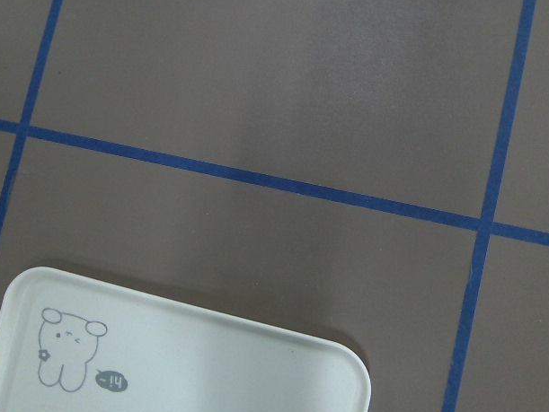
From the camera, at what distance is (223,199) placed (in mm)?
352

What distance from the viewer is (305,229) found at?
34.3 cm

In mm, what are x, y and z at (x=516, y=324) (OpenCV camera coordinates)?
(188, 93, 322)

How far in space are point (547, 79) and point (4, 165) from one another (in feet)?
1.539

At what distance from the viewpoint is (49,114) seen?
372mm

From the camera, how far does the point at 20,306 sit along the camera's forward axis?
35.7cm

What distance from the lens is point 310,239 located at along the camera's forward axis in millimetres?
342

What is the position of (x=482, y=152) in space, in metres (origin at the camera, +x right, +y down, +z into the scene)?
(0.167, -0.043, 0.333)

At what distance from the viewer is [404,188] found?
1.107 ft

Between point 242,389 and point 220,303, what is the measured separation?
0.070 m

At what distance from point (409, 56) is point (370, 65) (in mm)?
32

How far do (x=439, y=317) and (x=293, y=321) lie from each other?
0.381ft

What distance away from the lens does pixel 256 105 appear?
35.4 cm

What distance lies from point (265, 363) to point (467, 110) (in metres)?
0.263

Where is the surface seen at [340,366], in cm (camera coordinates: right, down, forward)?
(5.2, 12.8, 33.0)

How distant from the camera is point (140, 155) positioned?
0.361 metres

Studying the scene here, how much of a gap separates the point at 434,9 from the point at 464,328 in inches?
10.32

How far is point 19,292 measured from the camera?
356 millimetres
